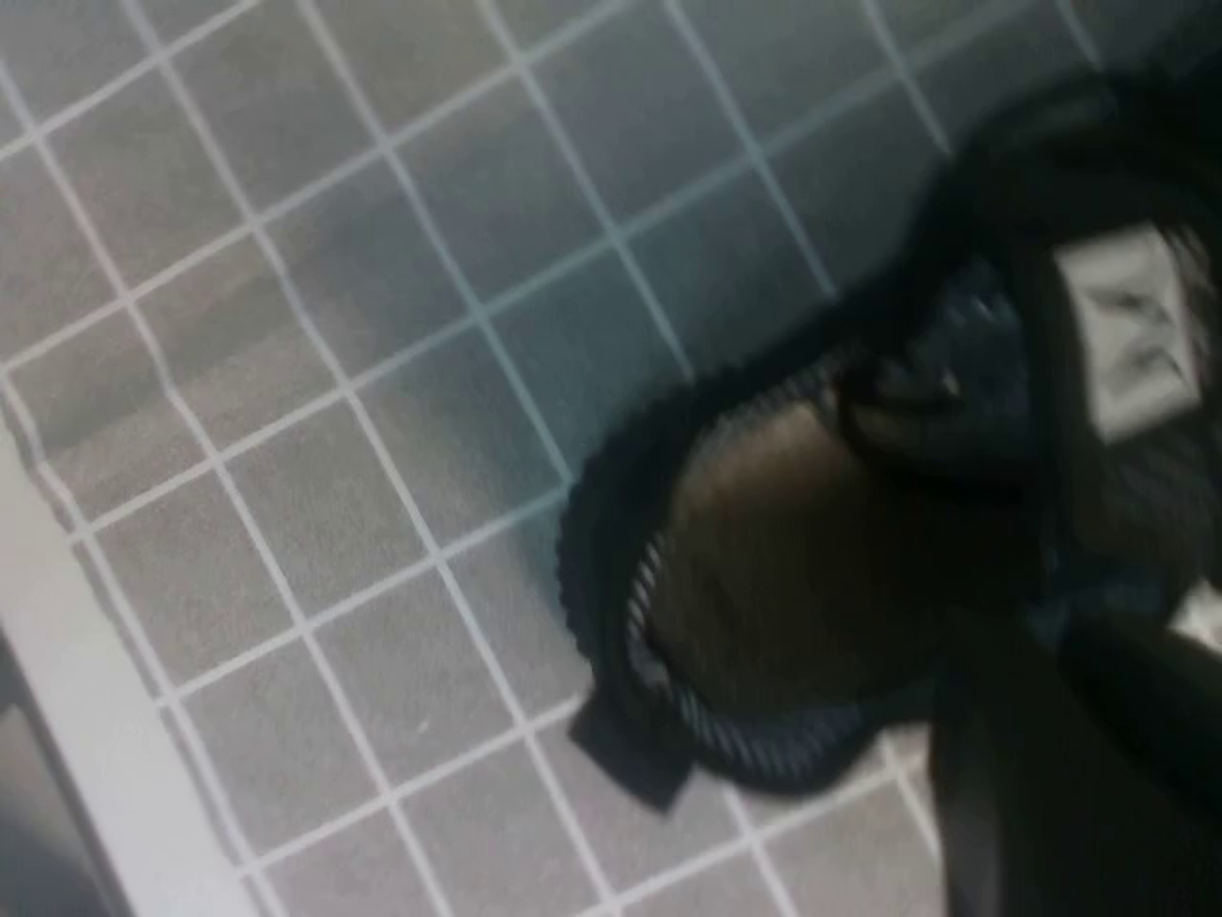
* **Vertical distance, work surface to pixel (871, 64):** 0.0 inches
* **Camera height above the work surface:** 11.1 inches
